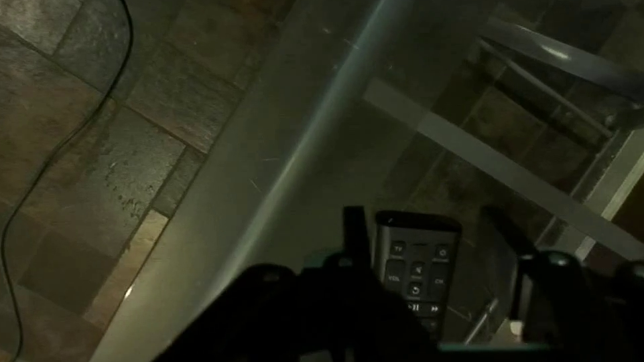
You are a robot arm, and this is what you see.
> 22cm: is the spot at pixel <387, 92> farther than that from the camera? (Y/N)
Y
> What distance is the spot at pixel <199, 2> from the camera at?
98.6cm
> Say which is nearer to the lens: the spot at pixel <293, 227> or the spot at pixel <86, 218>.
The spot at pixel <293, 227>
